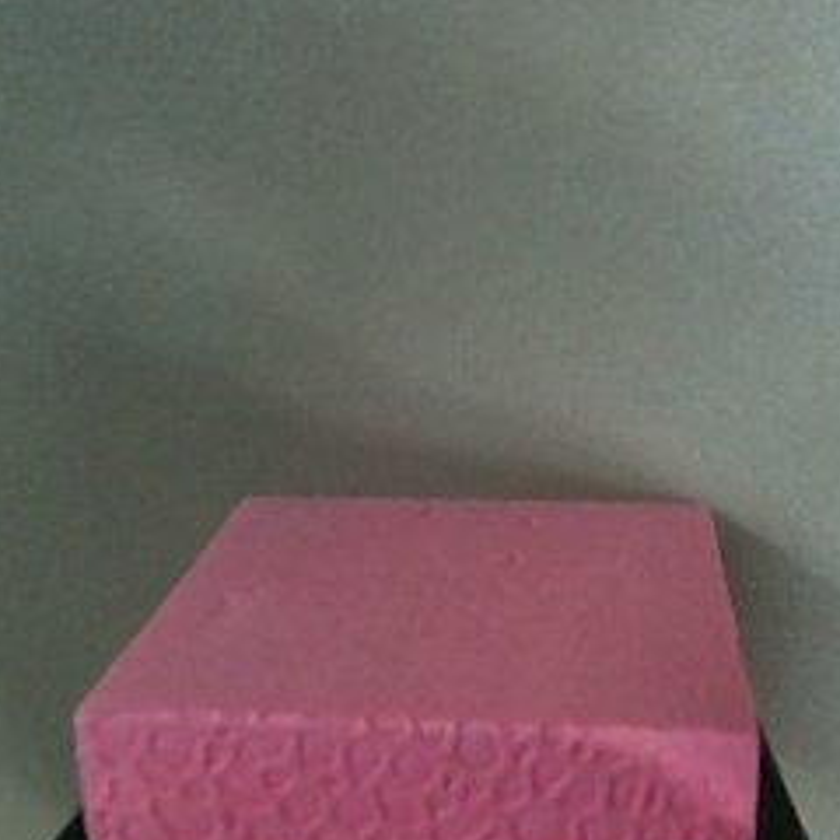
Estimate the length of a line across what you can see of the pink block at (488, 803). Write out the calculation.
Actual span ≈ 5.8 cm
Edge pixels: (85, 803), (754, 803)
Span in pixels = 754 - 85 = 669 px
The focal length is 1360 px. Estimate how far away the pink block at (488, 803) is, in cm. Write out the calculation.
Depth = focal length * actual span / span in pixels = 1360 * 5.8 / 669 = 11.8 cm
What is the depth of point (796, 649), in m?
0.17
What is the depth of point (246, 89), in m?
0.17
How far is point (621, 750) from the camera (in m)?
0.11
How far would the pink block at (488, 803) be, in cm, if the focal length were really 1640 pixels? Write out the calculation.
Depth = focal length * actual span / span in pixels = 1640 * 5.8 / 669 = 14.2 cm
